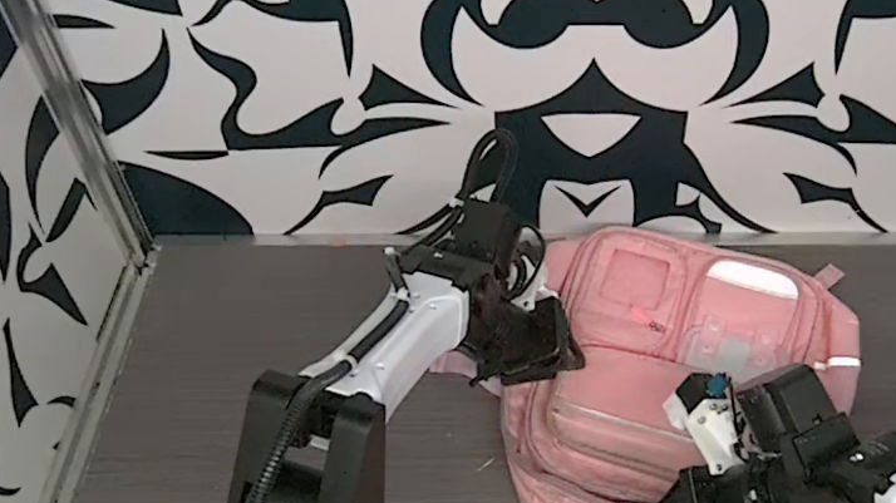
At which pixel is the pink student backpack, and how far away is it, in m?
(594, 455), 0.978 m
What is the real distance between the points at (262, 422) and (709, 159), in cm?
74.4
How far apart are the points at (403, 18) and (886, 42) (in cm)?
53.8
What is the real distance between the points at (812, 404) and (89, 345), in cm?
91.0
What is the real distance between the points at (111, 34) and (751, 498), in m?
0.84
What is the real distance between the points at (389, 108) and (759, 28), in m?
0.44
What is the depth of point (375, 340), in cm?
70.3
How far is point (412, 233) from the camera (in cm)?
127.8
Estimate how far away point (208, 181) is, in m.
1.22
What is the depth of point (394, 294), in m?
0.76
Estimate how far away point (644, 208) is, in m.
1.26
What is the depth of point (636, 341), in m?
1.08
